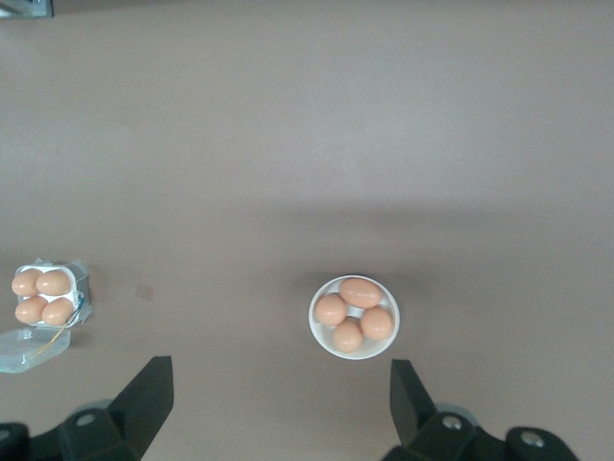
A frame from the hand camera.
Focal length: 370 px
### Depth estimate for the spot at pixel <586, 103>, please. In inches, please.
18.0 inches.

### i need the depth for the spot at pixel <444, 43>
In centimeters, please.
47.1 centimeters.

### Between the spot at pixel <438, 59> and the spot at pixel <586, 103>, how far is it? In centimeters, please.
18.9 centimeters.

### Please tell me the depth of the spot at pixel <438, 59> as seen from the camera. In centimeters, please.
47.5 centimeters.

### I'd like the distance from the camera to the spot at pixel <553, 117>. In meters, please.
0.465 meters.

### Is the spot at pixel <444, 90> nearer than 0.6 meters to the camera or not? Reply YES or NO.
YES.

